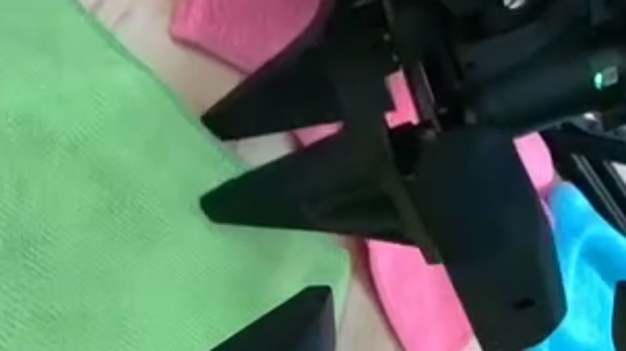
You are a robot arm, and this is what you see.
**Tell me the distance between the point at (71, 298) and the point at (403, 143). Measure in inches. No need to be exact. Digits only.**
4

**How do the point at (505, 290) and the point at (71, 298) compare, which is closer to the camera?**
point at (505, 290)

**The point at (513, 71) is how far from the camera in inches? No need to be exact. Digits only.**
7

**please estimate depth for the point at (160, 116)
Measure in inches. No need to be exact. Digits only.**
10

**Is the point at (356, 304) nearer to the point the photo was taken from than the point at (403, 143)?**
nope

